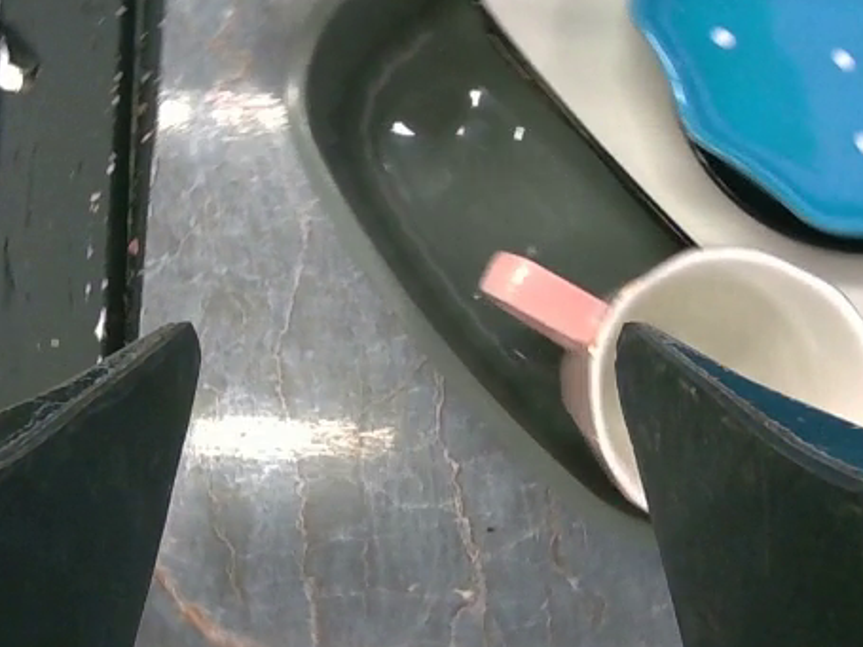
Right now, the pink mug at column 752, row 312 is 5.2 inches from the gripper tips.
